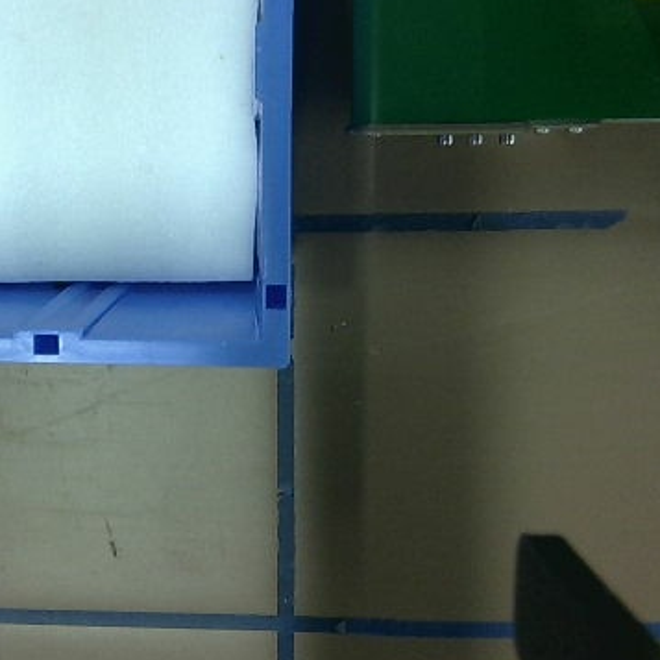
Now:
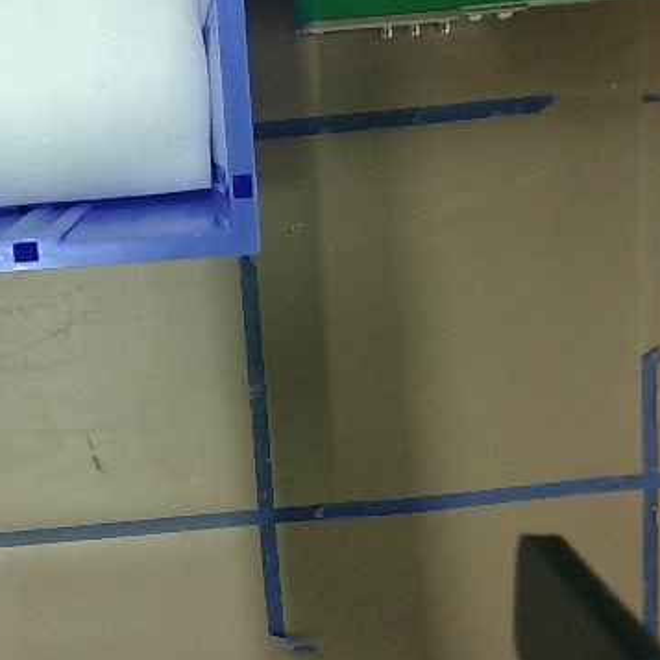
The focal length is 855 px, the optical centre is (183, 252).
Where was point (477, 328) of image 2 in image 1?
[527, 449]
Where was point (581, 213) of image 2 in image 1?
[649, 338]
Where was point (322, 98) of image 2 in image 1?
[376, 195]
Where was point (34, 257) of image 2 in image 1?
[54, 351]
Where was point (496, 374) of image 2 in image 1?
[543, 500]
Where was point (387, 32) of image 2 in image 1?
[447, 139]
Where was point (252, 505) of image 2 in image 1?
[271, 610]
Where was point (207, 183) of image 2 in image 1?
[249, 277]
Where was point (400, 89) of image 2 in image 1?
[460, 192]
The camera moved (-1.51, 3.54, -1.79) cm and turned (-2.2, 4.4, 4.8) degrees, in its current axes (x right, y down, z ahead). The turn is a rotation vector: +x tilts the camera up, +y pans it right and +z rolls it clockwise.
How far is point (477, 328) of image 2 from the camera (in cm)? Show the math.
In image 1: (527, 449)
Lens distortion: small
Corrected for the turn = (527, 449) rotated by (2.2, -4.4, -4.8) degrees = (464, 384)
Disparity in y = 384 - 328 = 56 px
Pixels from centre = 384 - 252 = 132 px
Depth = (focal length · move down - pixels from centre · move ahead) / disparity = (855 · 3.54 - 132 · (-1.79)) / 56 = (3026.7 - (-236.28)) / 56 = 3262.98 / 56 = 58.3 cm
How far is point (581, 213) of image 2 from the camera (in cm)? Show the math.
In image 1: (649, 338)
Lens distortion: small
Corrected for the turn = (649, 338) rotated by (2.2, -4.4, -4.8) degrees = (570, 267)
Disparity in y = 267 - 213 = 54 px
Pixels from centre = 267 - 252 = 15 px
Depth = (focal length · move down - pixels from centre · move ahead) / disparity = (855 · 3.54 - 15 · (-1.79)) / 54 = (3026.7 - (-26.85)) / 54 = 3053.55 / 54 = 56.5 cm
